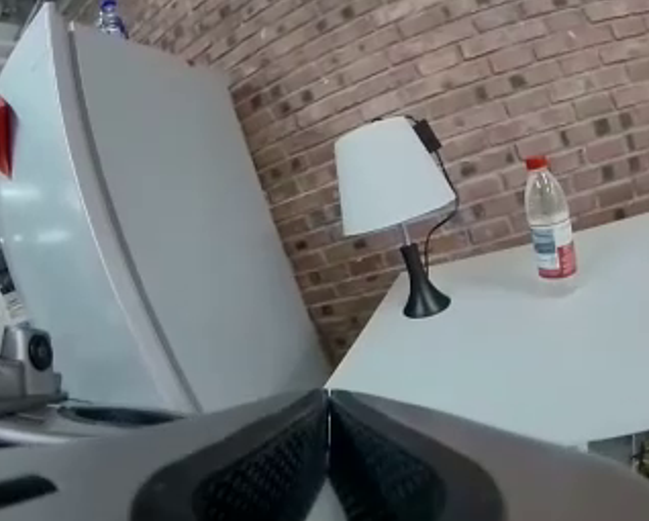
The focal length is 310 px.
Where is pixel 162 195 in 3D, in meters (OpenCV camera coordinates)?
(-0.317, -0.124, 0.550)

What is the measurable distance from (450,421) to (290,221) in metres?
0.909

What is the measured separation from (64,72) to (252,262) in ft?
1.877

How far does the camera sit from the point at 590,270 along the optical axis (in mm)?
454

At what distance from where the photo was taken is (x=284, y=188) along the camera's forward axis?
0.939m

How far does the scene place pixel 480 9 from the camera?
23.44 inches

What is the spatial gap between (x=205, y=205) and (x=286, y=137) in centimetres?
37.0

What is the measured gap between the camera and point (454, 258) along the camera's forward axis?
2.705 ft

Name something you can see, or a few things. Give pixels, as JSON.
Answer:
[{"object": "white desk", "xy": [647, 313]}]

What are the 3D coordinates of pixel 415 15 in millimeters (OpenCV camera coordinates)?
(243, -654, 657)

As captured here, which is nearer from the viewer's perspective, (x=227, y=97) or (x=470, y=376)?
(x=470, y=376)

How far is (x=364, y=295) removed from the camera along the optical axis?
3.123 feet

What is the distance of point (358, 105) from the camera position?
0.788 meters

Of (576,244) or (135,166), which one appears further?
(576,244)

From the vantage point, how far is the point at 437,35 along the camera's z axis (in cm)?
65.8

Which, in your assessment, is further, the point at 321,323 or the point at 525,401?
the point at 321,323

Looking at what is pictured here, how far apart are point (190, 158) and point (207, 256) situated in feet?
0.756

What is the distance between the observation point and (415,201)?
1.520ft
